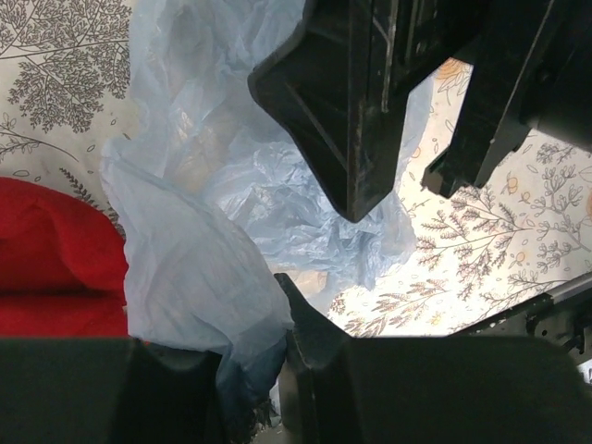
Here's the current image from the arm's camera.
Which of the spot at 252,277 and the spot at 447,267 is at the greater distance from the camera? the spot at 447,267
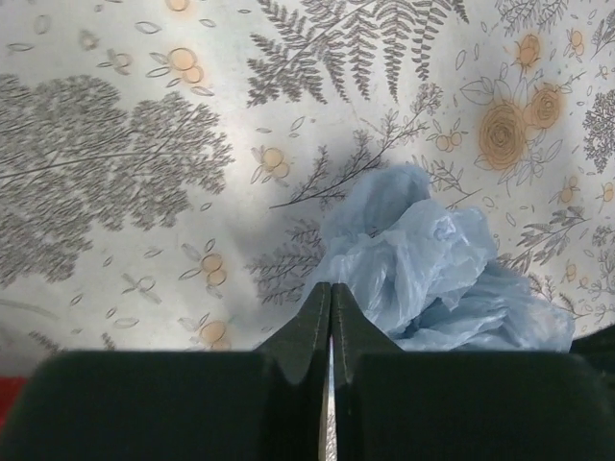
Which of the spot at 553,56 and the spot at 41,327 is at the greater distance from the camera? the spot at 553,56
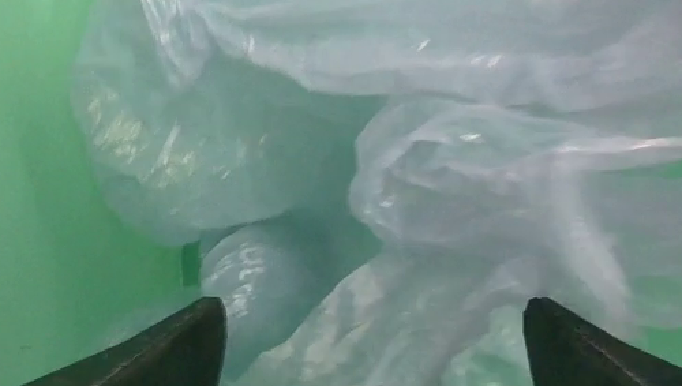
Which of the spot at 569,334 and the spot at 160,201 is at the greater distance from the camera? the spot at 160,201
